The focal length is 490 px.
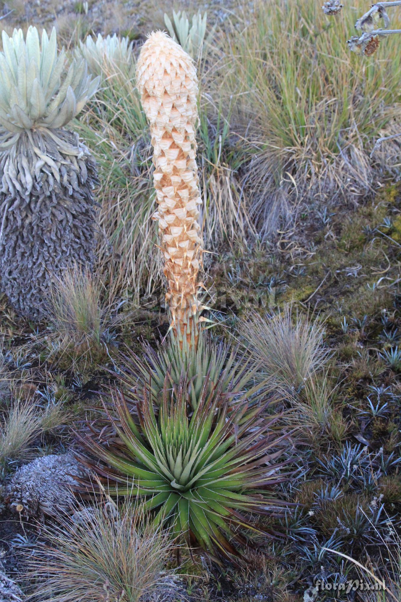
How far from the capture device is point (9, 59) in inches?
124

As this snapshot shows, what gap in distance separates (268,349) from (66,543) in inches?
60.5

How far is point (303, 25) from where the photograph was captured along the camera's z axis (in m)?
4.50

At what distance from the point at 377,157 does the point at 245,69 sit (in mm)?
1403

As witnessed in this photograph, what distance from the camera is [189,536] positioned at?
200 cm

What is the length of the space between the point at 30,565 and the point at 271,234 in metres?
2.96

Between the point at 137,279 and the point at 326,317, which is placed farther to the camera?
the point at 137,279

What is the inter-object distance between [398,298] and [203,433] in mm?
1938

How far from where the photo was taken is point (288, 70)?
157 inches

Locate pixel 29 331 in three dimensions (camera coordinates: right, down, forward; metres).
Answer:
(-1.28, 0.23, 3.71)

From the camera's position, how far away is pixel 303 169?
4.14 meters

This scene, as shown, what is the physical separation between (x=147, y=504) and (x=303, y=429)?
40.9 inches

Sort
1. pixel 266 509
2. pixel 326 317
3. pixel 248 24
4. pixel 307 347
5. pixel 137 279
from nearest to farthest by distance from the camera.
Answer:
pixel 266 509, pixel 307 347, pixel 326 317, pixel 137 279, pixel 248 24

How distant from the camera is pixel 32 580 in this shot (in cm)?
204

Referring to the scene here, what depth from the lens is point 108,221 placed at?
421 cm

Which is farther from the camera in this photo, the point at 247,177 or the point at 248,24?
the point at 248,24

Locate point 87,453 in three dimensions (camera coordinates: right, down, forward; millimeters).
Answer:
(-590, 794, 2564)

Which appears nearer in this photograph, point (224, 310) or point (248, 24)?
point (224, 310)

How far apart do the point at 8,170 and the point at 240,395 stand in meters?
2.08

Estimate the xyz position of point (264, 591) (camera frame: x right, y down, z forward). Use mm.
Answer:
(262, 1189, 2020)

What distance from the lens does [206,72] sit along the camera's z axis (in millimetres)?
4504

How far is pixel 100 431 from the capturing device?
2453 mm

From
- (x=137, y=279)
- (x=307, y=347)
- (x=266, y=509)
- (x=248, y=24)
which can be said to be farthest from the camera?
(x=248, y=24)
